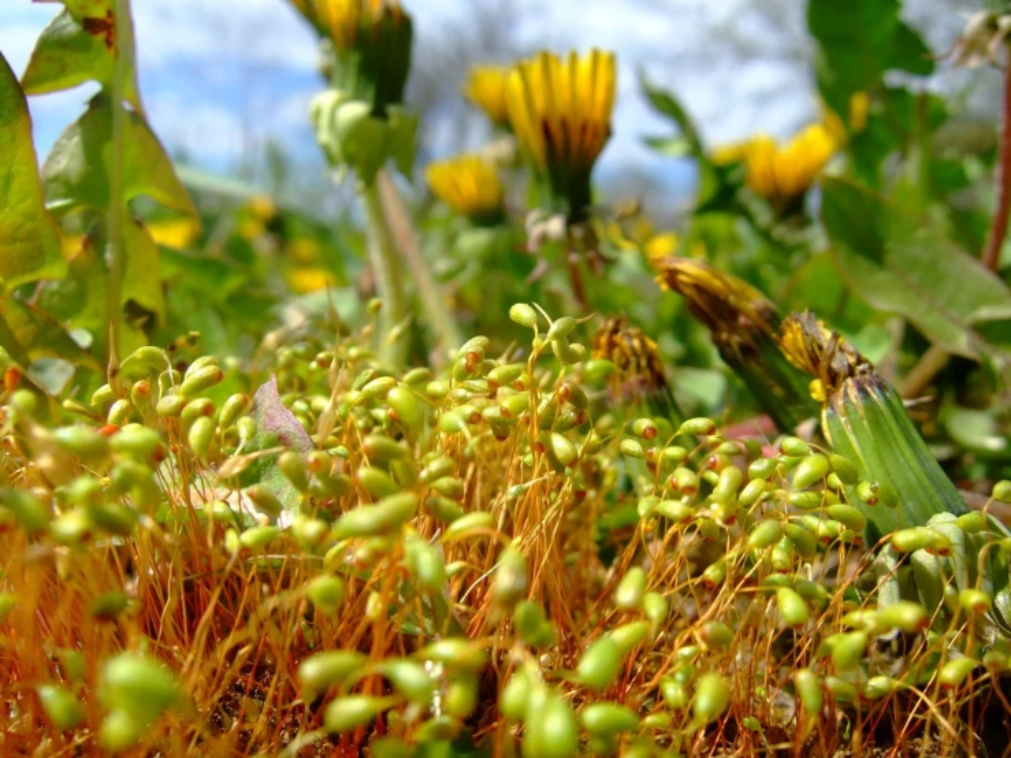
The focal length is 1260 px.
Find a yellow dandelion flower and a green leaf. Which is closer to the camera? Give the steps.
Yellow dandelion flower: at (562, 119), depth ≈ 15.3 cm
Green leaf: at (92, 164), depth ≈ 13.0 cm
Comparison: 13.0 < 15.3
Closer to the camera: green leaf
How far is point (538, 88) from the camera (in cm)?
15.0
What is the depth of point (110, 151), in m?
0.13
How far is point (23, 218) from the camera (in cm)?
12.0
